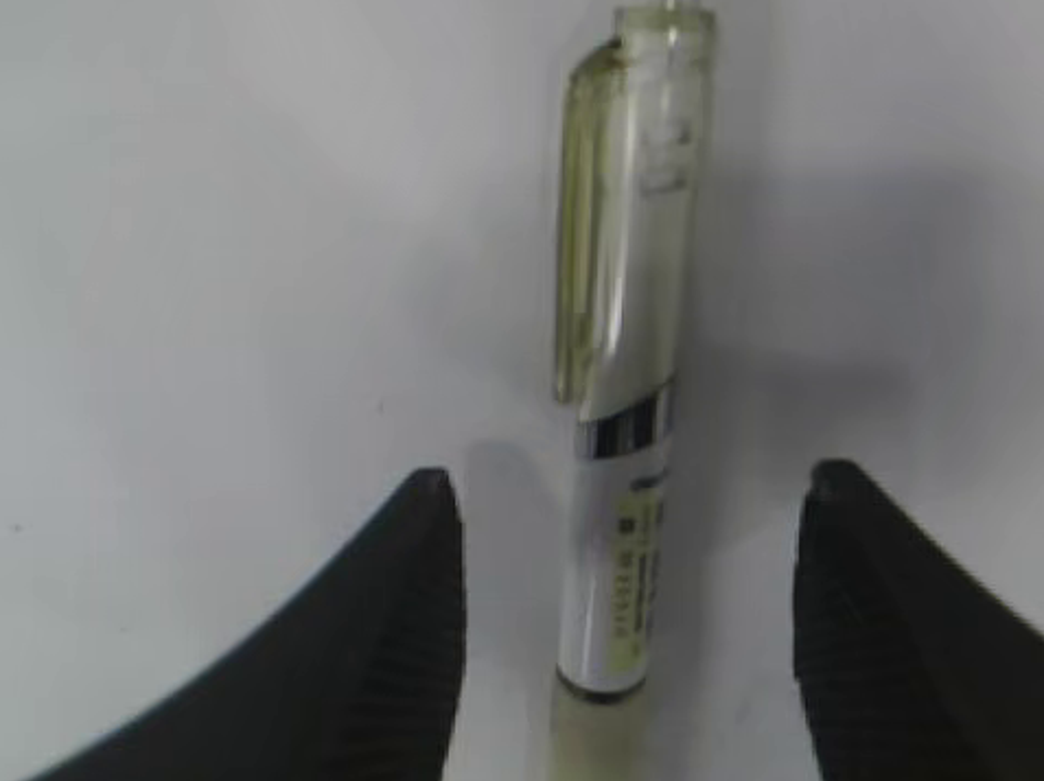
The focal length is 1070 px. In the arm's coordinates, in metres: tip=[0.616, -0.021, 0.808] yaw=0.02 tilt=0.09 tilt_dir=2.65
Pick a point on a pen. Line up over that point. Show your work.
Pen: at (629, 423)
Where the gripper would land: (624, 466)
Gap right in the picture ≈ 0.000 m
Gap up in the picture ≈ 0.005 m
Picture right, in the arm's axes = (cos(yaw), sin(yaw)) = (cos(0.02), sin(0.02)) = (1.000, 0.020)
Picture up, in the arm's axes = (-sin(yaw), cos(yaw)) = (-0.020, 1.000)
Move = gap right × picture right + gap up × picture up = 0.000 × (1.000, 0.020) + 0.005 × (-0.020, 1.000) = (0.000, 0.005) m
New position = tip + move = (0.616, -0.021) + (0.000, 0.005) = (0.616, -0.016) m
Distance to move = √(0.000² + 0.005²) = 0.005 m
Lined up before moving (within 0.02 m)? 0.005 < 0.02, so yes
